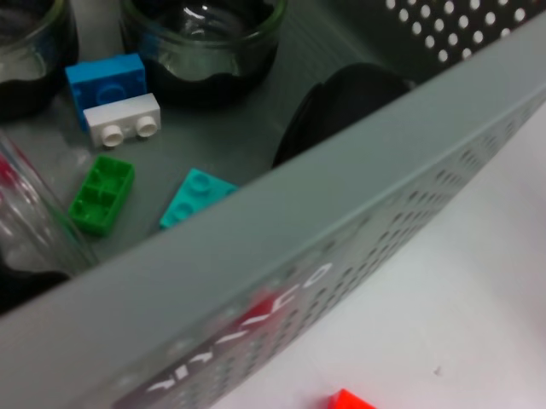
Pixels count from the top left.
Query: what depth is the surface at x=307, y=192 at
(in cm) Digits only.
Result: 6.0
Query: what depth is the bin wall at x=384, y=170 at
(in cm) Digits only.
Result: 6.3
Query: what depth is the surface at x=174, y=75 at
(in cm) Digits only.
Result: 23.2
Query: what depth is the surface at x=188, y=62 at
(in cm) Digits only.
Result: 22.6
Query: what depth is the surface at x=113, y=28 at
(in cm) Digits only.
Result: 27.7
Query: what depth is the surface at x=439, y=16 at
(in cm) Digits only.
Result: 24.8
